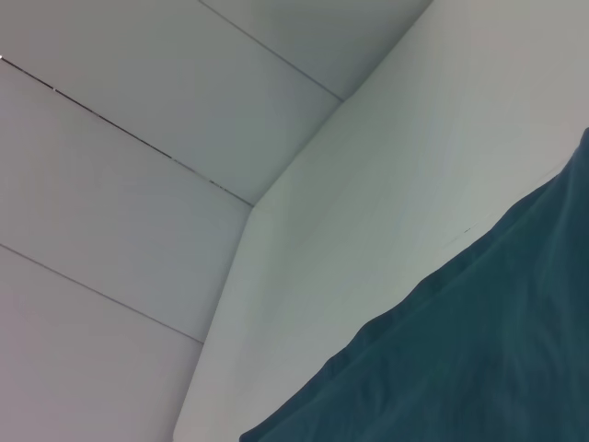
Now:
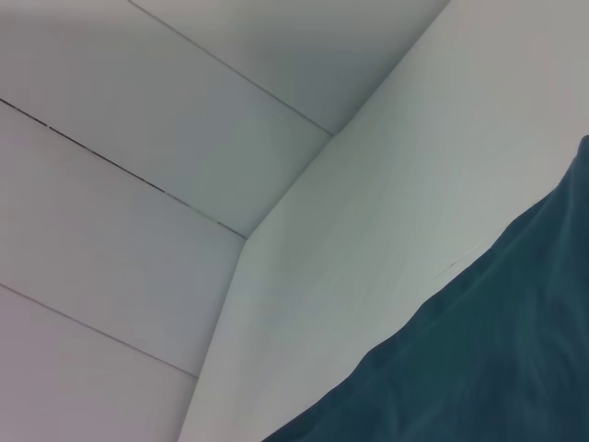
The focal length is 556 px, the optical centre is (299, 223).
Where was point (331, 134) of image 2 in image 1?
[341, 100]
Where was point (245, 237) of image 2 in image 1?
[251, 204]
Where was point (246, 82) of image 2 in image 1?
[253, 45]
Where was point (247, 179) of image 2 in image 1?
[254, 145]
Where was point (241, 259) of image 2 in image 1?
[247, 226]
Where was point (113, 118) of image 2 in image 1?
[119, 81]
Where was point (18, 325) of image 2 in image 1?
[24, 288]
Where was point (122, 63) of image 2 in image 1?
[127, 25]
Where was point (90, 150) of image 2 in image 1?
[96, 114]
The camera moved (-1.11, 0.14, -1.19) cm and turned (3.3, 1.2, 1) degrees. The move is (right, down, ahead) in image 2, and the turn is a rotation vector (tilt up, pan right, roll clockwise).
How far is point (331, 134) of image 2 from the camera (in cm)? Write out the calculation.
Match in image 1: (341, 100)
Lens distortion: small
Without the rotation = (341, 100) rotated by (-3.3, -1.2, -1) degrees = (327, 133)
Disparity in x = 327 - 331 = -4 px, too small to triangulate
Depth by eye: about 112.9 cm
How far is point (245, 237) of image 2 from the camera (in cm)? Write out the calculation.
Match in image 1: (251, 204)
Lens distortion: small
Without the rotation = (251, 204) rotated by (-3.3, -1.2, -1) degrees = (239, 237)
Disparity in x = 239 - 245 = -6 px, too small to triangulate
Depth by eye: about 136.5 cm
